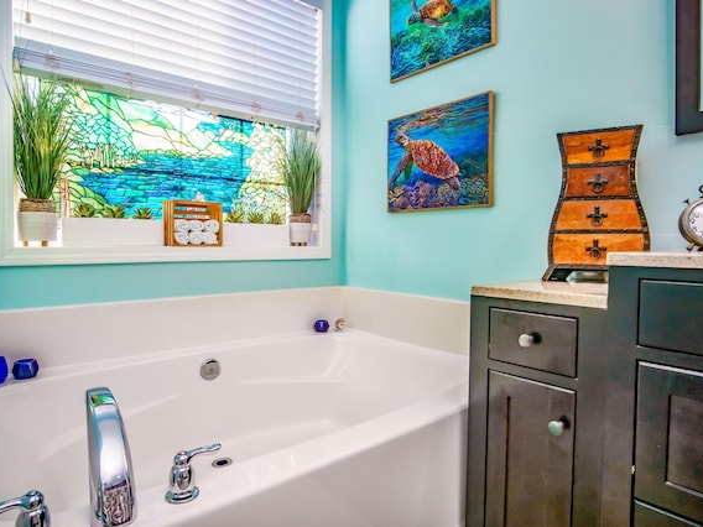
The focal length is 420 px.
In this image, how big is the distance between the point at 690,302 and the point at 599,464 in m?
0.43

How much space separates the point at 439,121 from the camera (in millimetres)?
1884

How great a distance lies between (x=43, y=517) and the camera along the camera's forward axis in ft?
2.19

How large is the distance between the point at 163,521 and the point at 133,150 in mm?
1686

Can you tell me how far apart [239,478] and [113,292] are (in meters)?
1.20

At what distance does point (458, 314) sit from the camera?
5.92ft

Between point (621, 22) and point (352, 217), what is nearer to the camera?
point (621, 22)

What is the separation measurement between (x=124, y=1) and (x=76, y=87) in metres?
0.42

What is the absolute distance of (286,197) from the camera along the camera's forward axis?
2.40 m

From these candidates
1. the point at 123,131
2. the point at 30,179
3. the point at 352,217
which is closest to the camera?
the point at 30,179

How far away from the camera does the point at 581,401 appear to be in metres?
1.01

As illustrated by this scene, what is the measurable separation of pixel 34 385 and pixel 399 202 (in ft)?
5.44

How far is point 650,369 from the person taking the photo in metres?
0.88

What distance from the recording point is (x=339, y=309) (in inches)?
95.4

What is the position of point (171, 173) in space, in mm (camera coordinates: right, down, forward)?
(-880, -439, 2029)

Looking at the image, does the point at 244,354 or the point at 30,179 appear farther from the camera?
the point at 244,354

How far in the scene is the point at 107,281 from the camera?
5.66 feet

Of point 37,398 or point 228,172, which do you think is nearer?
point 37,398

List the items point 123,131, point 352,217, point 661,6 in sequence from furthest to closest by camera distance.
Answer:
point 352,217 > point 123,131 > point 661,6

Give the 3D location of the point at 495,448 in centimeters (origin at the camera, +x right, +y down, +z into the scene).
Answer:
(41, 53, 120)

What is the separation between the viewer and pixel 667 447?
2.82 feet

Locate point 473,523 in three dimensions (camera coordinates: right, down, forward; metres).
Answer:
(0.37, 0.78, 1.25)

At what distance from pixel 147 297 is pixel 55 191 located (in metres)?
0.58
